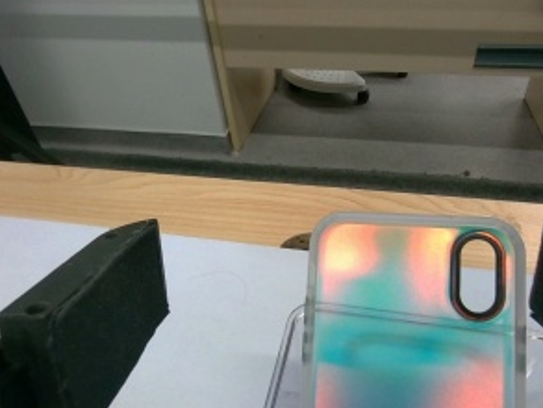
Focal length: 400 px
Input: i need the depth for the case at (417, 329)
Use centimetres. Reply in plain English.
Output: Around 14 centimetres.
Input: Find the depth of point (419, 115). Use centimetres. Reply in plain English.
Output: Around 165 centimetres.
Input: Quick one: point (50, 28) nearer the lens than point (264, 336)? (yes/no)
Output: No.
Input: is point (510, 10) nearer to camera compared to point (284, 89)
(yes/no)
Output: Yes.
Input: Estimate the camera's range to point (193, 227). Use centimetres. Reply in plain English.
Output: Point (193, 227) sits about 33 centimetres away.
Input: Quick one: depth of point (393, 164), in centimetres? Reply in plain English.
Output: Roughly 141 centimetres from the viewpoint.
